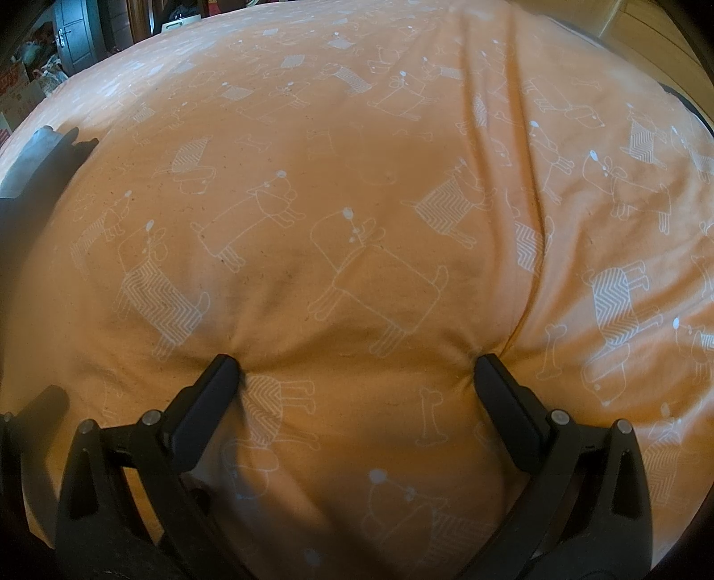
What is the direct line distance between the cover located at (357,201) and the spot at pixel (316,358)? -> 74 mm.
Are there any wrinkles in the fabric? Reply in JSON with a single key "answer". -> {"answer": "yes"}
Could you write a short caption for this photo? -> A dark two-fingered gripper presses into orange fabric printed with white cartoon dogs.
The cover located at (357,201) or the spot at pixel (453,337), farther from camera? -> The cover located at (357,201).
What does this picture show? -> It shows a wide-angle view of an orange sheet patterned with white outlines of dogs and bones, with the two dark fingers of a gripper touching it and part of a room visible at the top edges.
